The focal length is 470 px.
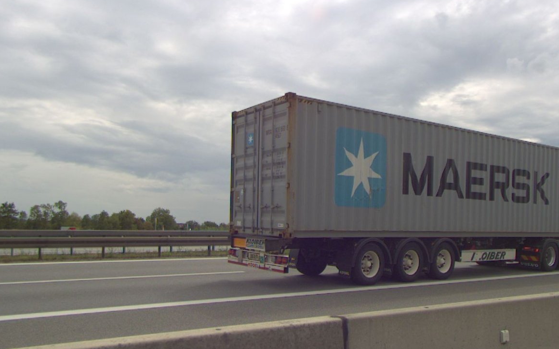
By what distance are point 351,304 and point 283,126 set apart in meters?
3.77

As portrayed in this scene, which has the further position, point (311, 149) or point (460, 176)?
point (460, 176)

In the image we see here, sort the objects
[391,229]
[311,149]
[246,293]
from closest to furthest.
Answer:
[246,293] → [311,149] → [391,229]

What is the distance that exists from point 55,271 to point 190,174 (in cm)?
424

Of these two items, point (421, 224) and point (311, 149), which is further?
point (421, 224)

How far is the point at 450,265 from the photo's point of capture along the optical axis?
15.1m

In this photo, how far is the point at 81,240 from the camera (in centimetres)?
1512

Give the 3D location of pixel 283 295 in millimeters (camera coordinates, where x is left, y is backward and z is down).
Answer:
(-84, -8935, 2225)

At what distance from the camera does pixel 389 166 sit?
37.9ft

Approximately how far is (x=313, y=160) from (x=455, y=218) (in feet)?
16.8

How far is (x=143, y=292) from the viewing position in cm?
866

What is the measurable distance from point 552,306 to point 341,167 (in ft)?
21.2

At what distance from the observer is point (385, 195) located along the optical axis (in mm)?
11468

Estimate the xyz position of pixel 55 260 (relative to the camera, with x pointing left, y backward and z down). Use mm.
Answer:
(6649, -13718, 2435)

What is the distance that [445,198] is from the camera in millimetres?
12839

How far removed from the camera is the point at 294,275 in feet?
32.8

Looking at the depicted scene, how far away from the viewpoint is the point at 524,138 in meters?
15.1

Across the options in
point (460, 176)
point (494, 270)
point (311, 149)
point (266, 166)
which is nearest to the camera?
point (266, 166)

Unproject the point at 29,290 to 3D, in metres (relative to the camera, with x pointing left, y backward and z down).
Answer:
(4.51, -8.29, 2.02)

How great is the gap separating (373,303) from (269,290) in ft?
7.01

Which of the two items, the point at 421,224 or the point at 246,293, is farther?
the point at 421,224

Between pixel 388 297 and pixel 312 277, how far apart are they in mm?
1786

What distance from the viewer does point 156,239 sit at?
54.6 feet
